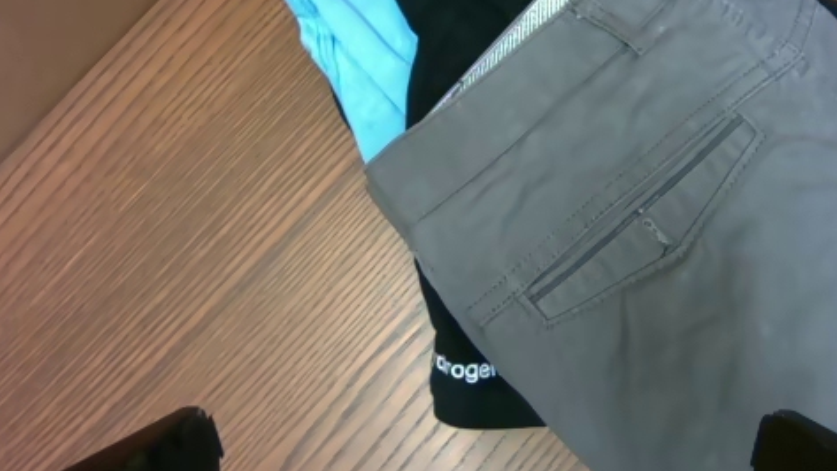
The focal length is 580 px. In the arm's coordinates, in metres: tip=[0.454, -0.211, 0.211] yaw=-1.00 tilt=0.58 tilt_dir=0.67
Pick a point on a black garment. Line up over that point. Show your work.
Black garment: pixel (491, 383)
Going straight down, the gripper lands at: (510, 359)
Gap right in the image: about -0.009 m
Gap up in the image: about -0.013 m
Image right, in the arm's axes = (cos(yaw), sin(yaw)) = (cos(-1.00), sin(-1.00)) = (0.540, -0.841)
Image up, in the arm's axes = (-sin(yaw), cos(yaw)) = (0.841, 0.540)
Move = gap right * image right + gap up * image up = -0.009 * (0.540, -0.841) + (-0.013) * (0.841, 0.540) = (-0.016, 0.001) m
Target = tip + move = (0.454, -0.211) + (-0.016, 0.001) = (0.438, -0.210) m
Length of the move = sqrt((-0.016)^2 + 0.001^2) = 0.016 m
Already lined up (within 0.02 m)? 0.016 < 0.02, so yes
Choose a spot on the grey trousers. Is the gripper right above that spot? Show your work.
Grey trousers: pixel (756, 232)
Going straight down, the gripper lands at: (510, 359)
Gap right in the image: about 0.109 m
Gap up in the image: about 0.056 m
Image right, in the arm's axes = (cos(yaw), sin(yaw)) = (cos(-1.00), sin(-1.00)) = (0.540, -0.841)
Image up, in the arm's axes = (-sin(yaw), cos(yaw)) = (0.841, 0.540)
Move = gap right * image right + gap up * image up = 0.109 * (0.540, -0.841) + 0.056 * (0.841, 0.540) = (0.106, -0.061) m
Target = tip + move = (0.454, -0.211) + (0.106, -0.061) = (0.560, -0.272) m
Length of the move = sqrt(0.106^2 + (-0.061)^2) = 0.122 m
Lined up (within 0.02 m)? 0.122 >= 0.02, so no
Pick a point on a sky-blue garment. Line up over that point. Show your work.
Sky-blue garment: pixel (349, 45)
Going straight down, the gripper lands at: (510, 359)
Gap right in the image: about -0.089 m
Gap up in the image: about 0.168 m
Image right, in the arm's axes = (cos(yaw), sin(yaw)) = (cos(-1.00), sin(-1.00)) = (0.540, -0.841)
Image up, in the arm's axes = (-sin(yaw), cos(yaw)) = (0.841, 0.540)
Move = gap right * image right + gap up * image up = -0.089 * (0.540, -0.841) + 0.168 * (0.841, 0.540) = (0.093, 0.166) m
Target = tip + move = (0.454, -0.211) + (0.093, 0.166) = (0.547, -0.045) m
Length of the move = sqrt(0.093^2 + 0.166^2) = 0.190 m
Already lined up (within 0.02 m)? 0.190 >= 0.02, so no
